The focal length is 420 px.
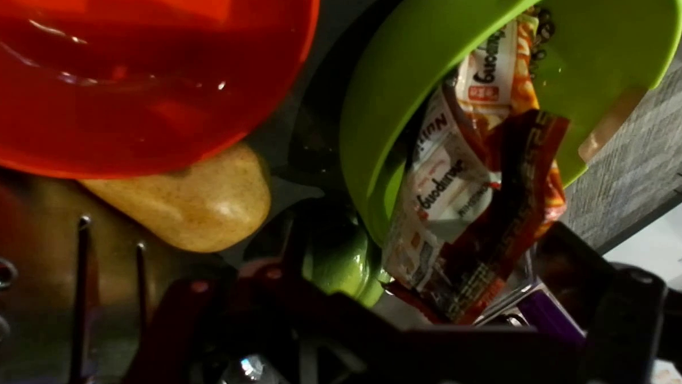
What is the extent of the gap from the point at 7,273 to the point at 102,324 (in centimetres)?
4.1

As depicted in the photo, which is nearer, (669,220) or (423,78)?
(423,78)

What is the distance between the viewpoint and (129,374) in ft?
0.265

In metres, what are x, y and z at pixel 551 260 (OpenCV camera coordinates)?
(0.076, 0.025, 0.149)

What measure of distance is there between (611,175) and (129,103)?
376.0 cm

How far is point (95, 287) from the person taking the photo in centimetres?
17.5

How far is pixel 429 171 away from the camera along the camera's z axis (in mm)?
161

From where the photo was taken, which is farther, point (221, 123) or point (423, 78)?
point (221, 123)

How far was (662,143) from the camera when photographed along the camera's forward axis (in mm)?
3191

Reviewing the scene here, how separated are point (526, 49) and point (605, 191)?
12.948 ft

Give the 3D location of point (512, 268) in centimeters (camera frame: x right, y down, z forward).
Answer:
(6.1, 2.7, 14.7)

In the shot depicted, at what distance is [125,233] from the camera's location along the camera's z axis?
0.209 metres

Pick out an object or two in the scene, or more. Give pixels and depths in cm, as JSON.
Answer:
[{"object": "bowl", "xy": [376, 112], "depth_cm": 18.0}, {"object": "packet", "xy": [469, 198], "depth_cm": 15.8}, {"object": "yellow squash", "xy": [212, 205], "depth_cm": 20.5}]

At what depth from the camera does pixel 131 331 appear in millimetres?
182

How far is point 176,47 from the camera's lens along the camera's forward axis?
0.190m

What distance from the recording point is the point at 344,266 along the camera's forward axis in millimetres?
304

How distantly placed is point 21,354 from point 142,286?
6.9cm

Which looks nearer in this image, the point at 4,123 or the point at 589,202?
the point at 4,123
